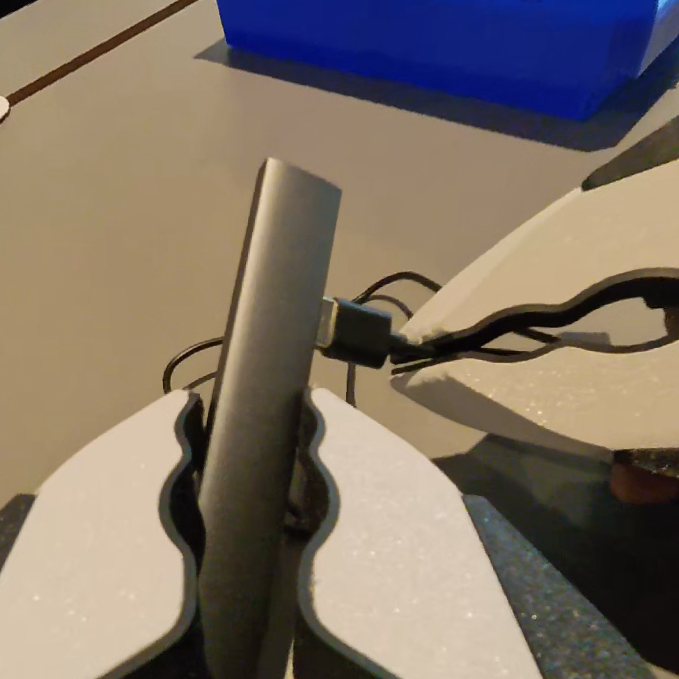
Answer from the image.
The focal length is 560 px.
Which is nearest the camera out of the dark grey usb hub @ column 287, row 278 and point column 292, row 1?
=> the dark grey usb hub @ column 287, row 278
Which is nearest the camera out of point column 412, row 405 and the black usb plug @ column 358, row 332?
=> the black usb plug @ column 358, row 332
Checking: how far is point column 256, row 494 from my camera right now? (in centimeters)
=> 11.8cm
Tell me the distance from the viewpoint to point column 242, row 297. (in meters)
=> 0.130m
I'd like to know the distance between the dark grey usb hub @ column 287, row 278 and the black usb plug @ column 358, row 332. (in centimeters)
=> 2.1cm
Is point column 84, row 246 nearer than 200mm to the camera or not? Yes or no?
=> no
